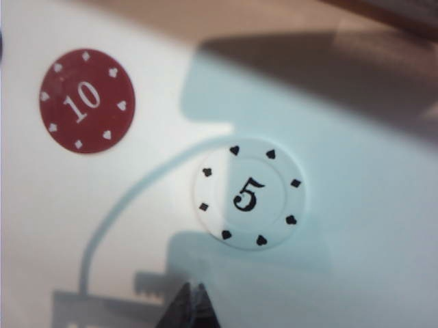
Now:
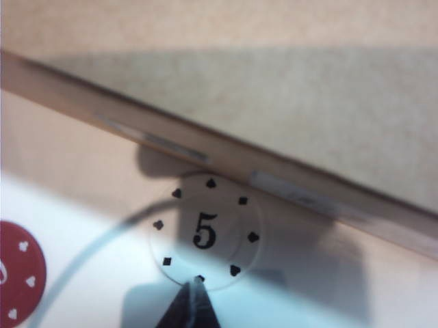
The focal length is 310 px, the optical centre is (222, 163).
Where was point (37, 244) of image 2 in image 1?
[125, 72]
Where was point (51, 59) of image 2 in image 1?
out of view
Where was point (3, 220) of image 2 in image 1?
[93, 48]
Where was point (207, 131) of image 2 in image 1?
out of view
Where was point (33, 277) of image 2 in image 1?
[124, 102]
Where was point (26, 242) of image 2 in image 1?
[115, 69]
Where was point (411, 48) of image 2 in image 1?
out of view
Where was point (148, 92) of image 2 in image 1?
out of view
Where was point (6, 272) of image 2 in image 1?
[99, 97]
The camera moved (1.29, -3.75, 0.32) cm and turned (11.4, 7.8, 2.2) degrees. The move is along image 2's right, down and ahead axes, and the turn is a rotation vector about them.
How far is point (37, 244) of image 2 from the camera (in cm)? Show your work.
Same point in image 1: (125, 72)
Lens distortion: small
Without the rotation = (125, 72) rotated by (-11.4, -7.8, -2.2) degrees = (78, 138)
Disparity in y = 138 − 244 = -106 px
Pixels from centre = 138 − 163 = -25 px
Depth = (focal length × move down − pixels from centre × move ahead) ÷ disparity = (310 × (-3.75) − (-25) × 0.32) ÷ (-106) = (-1162.5 − (-8)) ÷ (-106) = -1154.5 ÷ (-106) = 10.9 cm
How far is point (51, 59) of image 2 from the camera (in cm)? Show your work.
Same point in image 1: out of view, so can't triangulate
Estimated depth ≈ 4.5 cm
